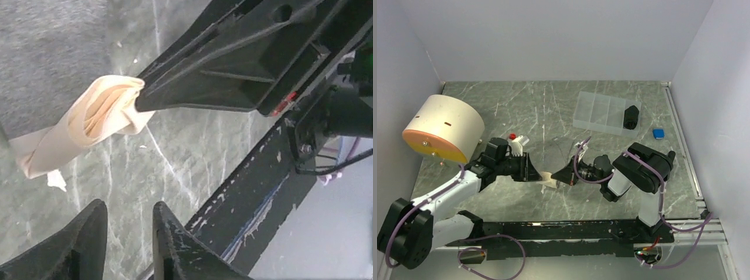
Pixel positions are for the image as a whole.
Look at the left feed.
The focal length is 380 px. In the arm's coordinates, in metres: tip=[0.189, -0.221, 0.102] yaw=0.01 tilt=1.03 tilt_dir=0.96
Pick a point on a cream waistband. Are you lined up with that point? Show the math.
Cream waistband: pixel (102, 111)
Spot straight below the gripper: (19, 177)
Gap right in the image ~ 0.013 m
Gap up in the image ~ 0.038 m
Image right, in the arm's axes = (cos(yaw), sin(yaw)) = (cos(0.01), sin(0.01)) = (1.000, 0.010)
Image up, in the arm's axes = (-sin(yaw), cos(yaw)) = (-0.010, 1.000)
Move = gap right * image right + gap up * image up = 0.013 * (1.000, 0.010) + 0.038 * (-0.010, 1.000) = (0.013, 0.038) m
Goal = tip + move = (0.189, -0.221) + (0.013, 0.038) = (0.202, -0.183) m
Distance to move = sqrt(0.013**2 + 0.038**2) = 0.040 m
Lined up (within 0.02 m)? 0.040 >= 0.02, so no
